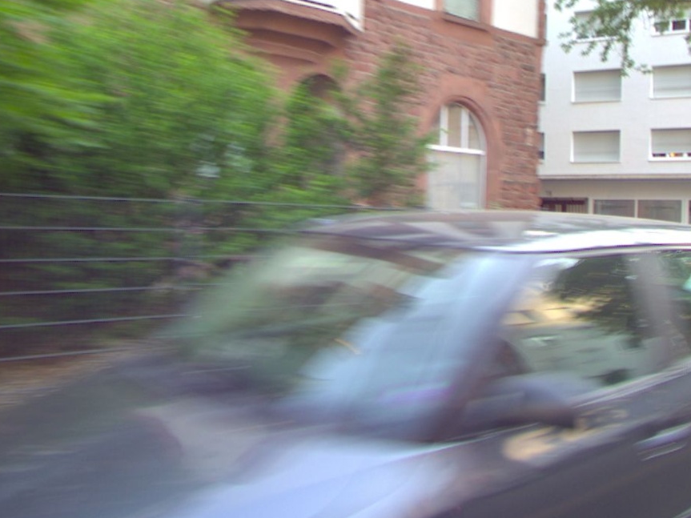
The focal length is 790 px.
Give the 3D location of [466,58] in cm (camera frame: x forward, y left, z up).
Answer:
(1659, -256, 408)

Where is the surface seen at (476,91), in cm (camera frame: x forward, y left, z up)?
(1680, -278, 342)

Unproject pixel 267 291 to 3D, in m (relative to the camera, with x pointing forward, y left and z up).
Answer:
(2.93, 0.28, -0.12)

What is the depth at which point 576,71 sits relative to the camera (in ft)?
123

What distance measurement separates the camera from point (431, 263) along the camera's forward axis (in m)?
2.41

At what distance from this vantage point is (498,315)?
13.9ft

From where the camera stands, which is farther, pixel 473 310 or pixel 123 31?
pixel 123 31

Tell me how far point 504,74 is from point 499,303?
1405 centimetres

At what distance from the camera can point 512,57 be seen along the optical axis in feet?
57.7

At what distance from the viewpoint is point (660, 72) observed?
3577cm

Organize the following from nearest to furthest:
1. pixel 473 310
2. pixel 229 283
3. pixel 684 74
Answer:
pixel 229 283 < pixel 473 310 < pixel 684 74

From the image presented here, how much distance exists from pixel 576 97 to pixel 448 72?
2314 centimetres

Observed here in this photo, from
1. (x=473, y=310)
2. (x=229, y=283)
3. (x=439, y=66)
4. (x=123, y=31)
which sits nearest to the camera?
(x=229, y=283)

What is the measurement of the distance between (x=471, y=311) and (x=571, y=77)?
35.8 meters

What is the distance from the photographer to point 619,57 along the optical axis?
36.3m

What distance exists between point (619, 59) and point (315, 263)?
36873 mm

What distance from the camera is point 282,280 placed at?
9.45 feet

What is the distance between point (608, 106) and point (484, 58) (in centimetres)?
2179

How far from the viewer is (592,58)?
121 feet

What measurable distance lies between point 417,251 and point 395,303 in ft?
3.91

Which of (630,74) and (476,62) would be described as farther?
(630,74)

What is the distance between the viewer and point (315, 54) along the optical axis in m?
13.7

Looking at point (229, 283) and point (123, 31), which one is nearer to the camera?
point (229, 283)
